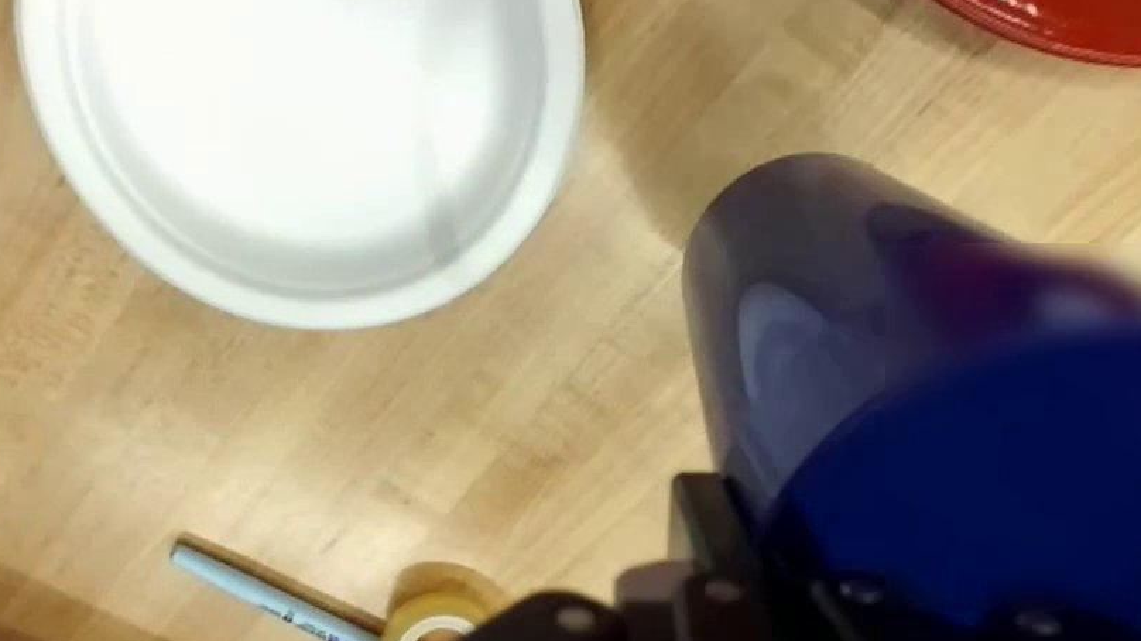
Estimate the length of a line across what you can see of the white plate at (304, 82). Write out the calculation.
True size ≈ 15.0 cm
Edges: (41, 127), (575, 127)
Size in pixels = 575 - 41 = 534 px
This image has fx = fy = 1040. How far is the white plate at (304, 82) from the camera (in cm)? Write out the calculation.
Distance from the camera = focal length * true size / size in pixels = 1040 * 15.0 / 534 = 29.2 cm
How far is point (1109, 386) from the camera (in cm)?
18.0
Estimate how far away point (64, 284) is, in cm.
33.5
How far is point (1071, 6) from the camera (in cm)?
27.7
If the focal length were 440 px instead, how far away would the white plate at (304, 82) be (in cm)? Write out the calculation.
Distance from the camera = focal length * true size / size in pixels = 440 * 15.0 / 534 = 12.4 cm
